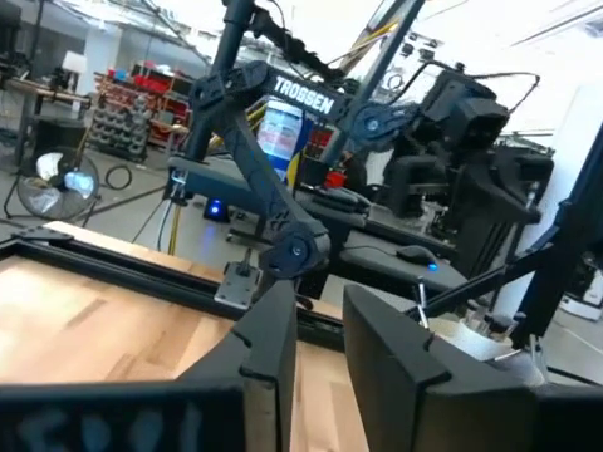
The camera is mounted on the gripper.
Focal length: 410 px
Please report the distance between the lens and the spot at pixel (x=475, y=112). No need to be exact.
412 mm
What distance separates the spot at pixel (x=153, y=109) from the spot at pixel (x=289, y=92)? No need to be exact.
4637 mm
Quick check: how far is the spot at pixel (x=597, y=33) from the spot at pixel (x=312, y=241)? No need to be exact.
4195 mm
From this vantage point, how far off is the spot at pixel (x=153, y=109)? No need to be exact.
4705 mm
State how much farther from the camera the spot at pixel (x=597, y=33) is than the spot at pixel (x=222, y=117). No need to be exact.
2904 mm
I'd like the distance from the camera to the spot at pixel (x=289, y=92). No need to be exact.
560 mm
